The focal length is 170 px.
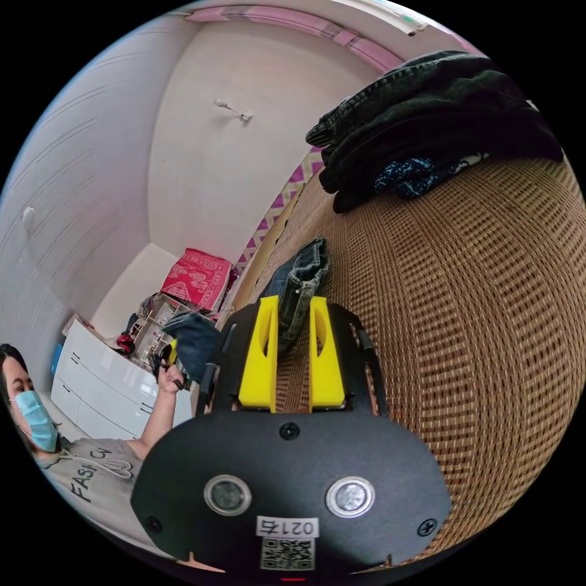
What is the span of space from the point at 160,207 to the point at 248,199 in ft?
6.98

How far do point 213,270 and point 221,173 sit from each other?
1.97 m

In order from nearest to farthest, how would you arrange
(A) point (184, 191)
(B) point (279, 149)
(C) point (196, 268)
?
1. (B) point (279, 149)
2. (A) point (184, 191)
3. (C) point (196, 268)

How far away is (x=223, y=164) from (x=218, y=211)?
84.9 cm

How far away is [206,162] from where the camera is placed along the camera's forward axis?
1.89 m

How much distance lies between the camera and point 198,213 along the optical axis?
2.67 m

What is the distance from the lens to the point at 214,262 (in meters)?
3.46

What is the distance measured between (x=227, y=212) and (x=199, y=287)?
1602 mm

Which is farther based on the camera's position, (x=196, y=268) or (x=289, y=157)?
(x=196, y=268)

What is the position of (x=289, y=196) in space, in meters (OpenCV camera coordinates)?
(-0.100, -1.410, 2.158)

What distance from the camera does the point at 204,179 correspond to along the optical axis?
2122mm

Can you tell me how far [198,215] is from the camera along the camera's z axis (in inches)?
106.23

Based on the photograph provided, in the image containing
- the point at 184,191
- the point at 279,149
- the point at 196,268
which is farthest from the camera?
the point at 196,268

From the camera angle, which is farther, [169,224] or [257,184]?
[169,224]

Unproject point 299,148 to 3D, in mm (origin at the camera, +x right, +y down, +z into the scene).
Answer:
(39, -1820, 1620)

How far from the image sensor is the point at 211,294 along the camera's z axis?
323.6 centimetres

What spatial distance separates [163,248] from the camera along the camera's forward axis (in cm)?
357.9

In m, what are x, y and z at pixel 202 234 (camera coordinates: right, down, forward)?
(-1.882, -1.285, 3.056)

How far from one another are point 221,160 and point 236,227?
1.19 m

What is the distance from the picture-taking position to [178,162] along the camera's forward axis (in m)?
1.88

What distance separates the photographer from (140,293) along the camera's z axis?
2999 millimetres

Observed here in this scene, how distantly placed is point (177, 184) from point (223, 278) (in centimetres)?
207.7

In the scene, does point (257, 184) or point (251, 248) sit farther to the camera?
point (251, 248)
